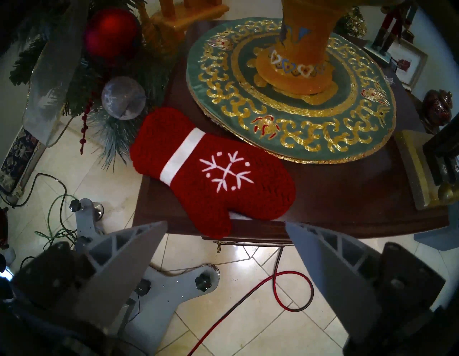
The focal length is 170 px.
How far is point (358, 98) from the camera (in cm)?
16.9
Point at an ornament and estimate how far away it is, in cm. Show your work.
Location: (213, 174)
Endpoints: (131, 145), (282, 214)
Span in pixels = √((282 − 131)² + (214 − 145)²) = 166 px
Physical span ≈ 12.1 cm
Depth = focal length × physical span ÷ span in pixels = 170 × 12.1 ÷ 166 = 12.4 cm
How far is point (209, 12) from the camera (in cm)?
52.8
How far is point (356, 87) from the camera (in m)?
0.18
